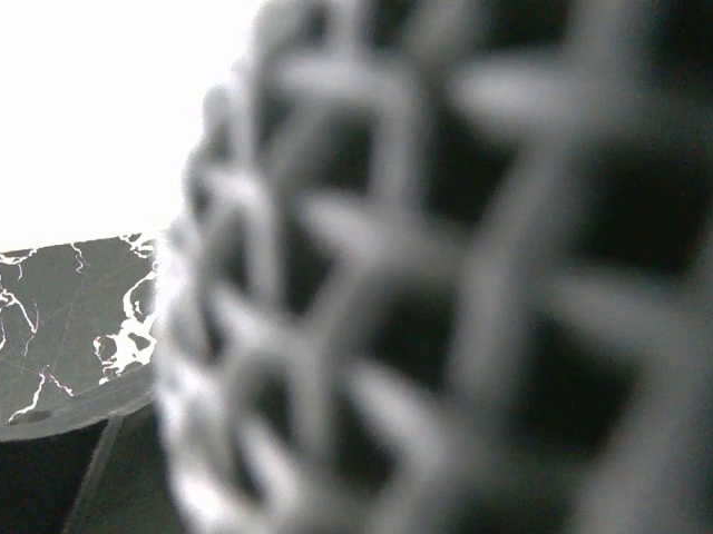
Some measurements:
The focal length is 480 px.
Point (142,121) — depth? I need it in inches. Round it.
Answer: 13 inches
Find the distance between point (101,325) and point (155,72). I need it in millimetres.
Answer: 174 millimetres
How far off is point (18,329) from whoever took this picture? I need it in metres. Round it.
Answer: 0.33 metres
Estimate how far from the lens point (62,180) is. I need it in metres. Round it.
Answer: 0.34 metres
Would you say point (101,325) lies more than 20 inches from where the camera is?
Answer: nope
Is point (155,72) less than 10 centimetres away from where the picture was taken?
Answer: nope
